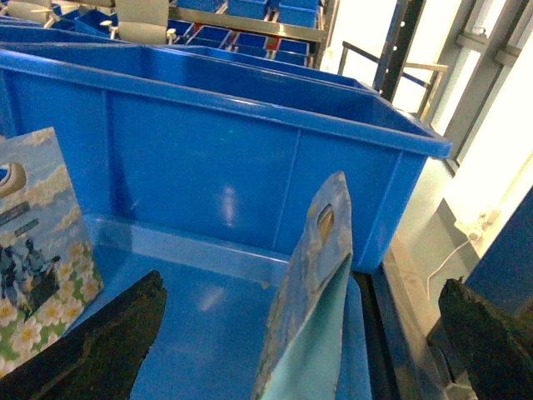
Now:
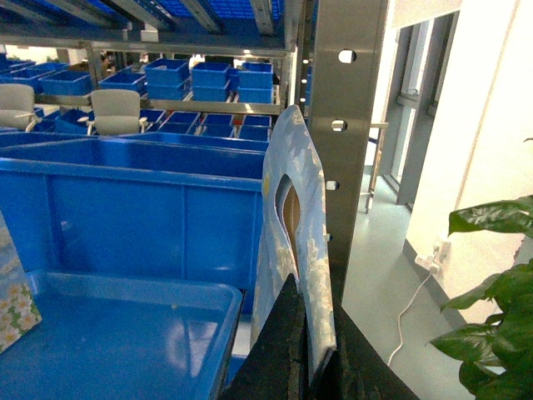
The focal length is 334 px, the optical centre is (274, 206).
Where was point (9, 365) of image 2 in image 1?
hidden
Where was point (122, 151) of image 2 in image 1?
[176, 65]
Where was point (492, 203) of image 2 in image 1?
out of view
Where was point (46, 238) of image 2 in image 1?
[103, 175]
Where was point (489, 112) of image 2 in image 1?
out of view
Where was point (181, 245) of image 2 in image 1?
[283, 206]
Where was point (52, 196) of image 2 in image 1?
[116, 119]
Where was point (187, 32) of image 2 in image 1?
out of view
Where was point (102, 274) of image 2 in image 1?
[173, 229]
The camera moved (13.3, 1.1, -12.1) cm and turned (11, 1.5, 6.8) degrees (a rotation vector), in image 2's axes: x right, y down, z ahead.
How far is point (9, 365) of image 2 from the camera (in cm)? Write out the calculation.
Match in image 1: hidden, so can't triangulate
Estimated depth ≈ 34.2 cm
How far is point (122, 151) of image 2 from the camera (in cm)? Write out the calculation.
Match in image 1: (176, 65)
Lens distortion: small
Corrected for the turn = (176, 65) rotated by (-11, -1.5, -6.8) degrees = (161, 147)
Shift in x = 161 − 122 = 39 px
Pixels from centre = 161 − 274 = -113 px
Depth = (focal length × move right − pixels from centre × move ahead) / shift = (334 × 13.3 − (-113) × (-12.1)) / 39 = (4442.2 − 1367.3) / 39 = 3074.9 / 39 = 78.8 cm
